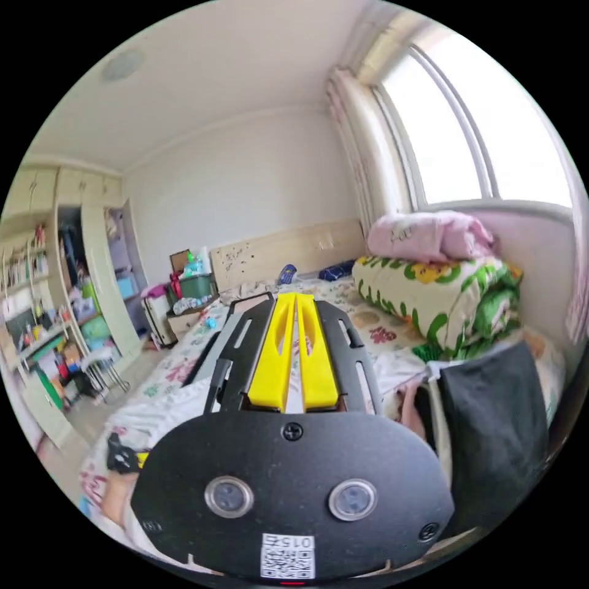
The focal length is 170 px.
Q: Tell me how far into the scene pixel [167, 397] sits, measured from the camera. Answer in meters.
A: Depth: 0.607 m.
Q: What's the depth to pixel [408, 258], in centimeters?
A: It's about 88.8 cm away.
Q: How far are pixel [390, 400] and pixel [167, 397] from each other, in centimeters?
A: Close to 93.9 cm.
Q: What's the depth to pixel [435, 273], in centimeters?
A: Close to 63.0 cm.
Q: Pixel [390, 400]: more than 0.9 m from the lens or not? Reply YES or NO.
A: NO
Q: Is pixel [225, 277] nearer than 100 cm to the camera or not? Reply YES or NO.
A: NO
